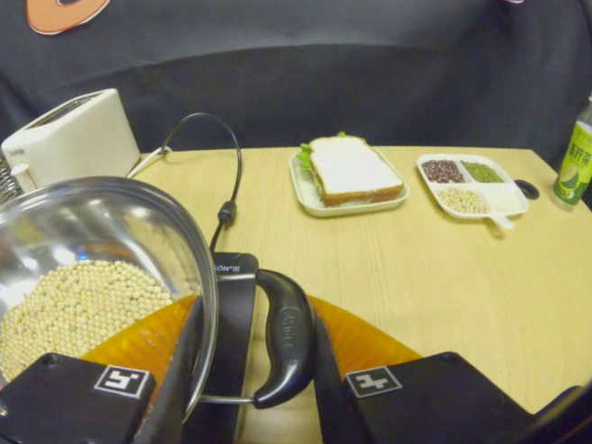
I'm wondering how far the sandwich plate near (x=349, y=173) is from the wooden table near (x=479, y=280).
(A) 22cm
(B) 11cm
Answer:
A
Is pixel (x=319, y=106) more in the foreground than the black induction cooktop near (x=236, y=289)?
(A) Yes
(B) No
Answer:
B
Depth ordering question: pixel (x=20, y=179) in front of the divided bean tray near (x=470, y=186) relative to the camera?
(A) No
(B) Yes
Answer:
B
